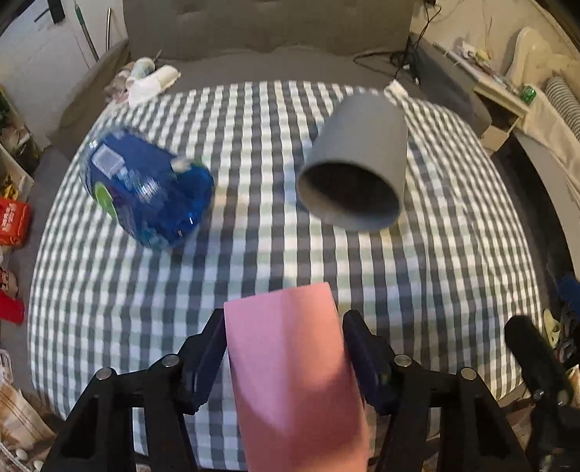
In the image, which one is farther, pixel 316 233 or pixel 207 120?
pixel 207 120

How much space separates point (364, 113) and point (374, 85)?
27.04 inches

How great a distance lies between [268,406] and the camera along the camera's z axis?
0.07 metres

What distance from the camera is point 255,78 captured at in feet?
2.06

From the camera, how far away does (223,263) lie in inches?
6.50

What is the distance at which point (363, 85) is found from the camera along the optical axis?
2.092ft

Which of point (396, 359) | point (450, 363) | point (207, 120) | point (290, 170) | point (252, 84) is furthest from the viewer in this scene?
point (252, 84)

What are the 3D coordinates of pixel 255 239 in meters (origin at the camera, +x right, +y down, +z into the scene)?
(-0.025, 0.002, 0.174)

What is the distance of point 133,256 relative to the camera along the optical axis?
6.44 inches

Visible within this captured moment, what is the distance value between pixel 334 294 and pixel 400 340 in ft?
0.19

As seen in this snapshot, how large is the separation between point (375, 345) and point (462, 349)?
0.13m

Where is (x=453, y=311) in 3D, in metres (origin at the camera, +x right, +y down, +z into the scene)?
(0.134, 0.058, 0.155)

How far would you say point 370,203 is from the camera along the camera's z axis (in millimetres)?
177

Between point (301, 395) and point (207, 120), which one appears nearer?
point (301, 395)

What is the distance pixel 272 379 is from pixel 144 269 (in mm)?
136

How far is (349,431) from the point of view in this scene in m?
0.07

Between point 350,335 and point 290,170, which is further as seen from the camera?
point 290,170

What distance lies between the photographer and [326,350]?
0.09m

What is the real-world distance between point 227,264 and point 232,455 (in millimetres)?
138

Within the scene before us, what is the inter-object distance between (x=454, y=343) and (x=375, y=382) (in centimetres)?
13.5

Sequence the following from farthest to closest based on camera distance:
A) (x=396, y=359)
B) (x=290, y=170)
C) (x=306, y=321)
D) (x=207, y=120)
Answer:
(x=207, y=120)
(x=290, y=170)
(x=306, y=321)
(x=396, y=359)

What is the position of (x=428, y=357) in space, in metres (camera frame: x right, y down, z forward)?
(0.103, 0.087, 0.139)

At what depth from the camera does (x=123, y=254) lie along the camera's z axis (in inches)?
6.44
